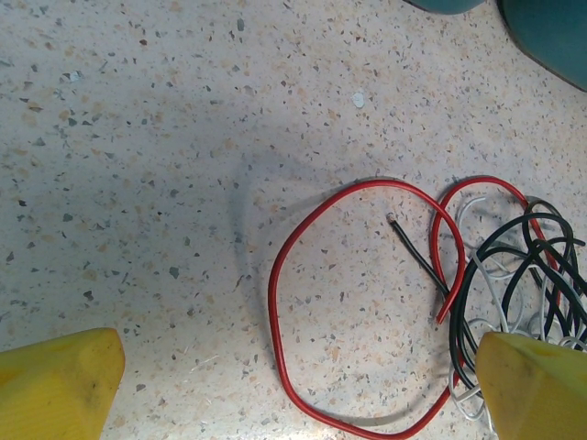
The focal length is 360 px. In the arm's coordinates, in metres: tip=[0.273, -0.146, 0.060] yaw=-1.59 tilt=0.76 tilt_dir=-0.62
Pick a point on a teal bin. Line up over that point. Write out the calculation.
Teal bin: at (547, 27)
Spot straight below the gripper: (237, 323)
Gap right in the picture ~ 0.180 m
Gap up in the picture ~ 0.166 m
Picture right, in the arm's axes = (cos(yaw), sin(yaw)) = (cos(-1.59), sin(-1.59)) = (-0.019, -1.000)
Picture up, in the arm's axes = (-sin(yaw), cos(yaw)) = (1.000, -0.019)
Move = gap right * picture right + gap up * picture up = 0.180 * (-0.019, -1.000) + 0.166 * (1.000, -0.019) = (0.163, -0.183) m
Goal = tip + move = (0.273, -0.146) + (0.163, -0.183) = (0.436, -0.329) m
Distance to move = sqrt(0.163**2 + (-0.183)**2) = 0.245 m
Lined up already (within 0.02 m)? 0.245 >= 0.02, so no
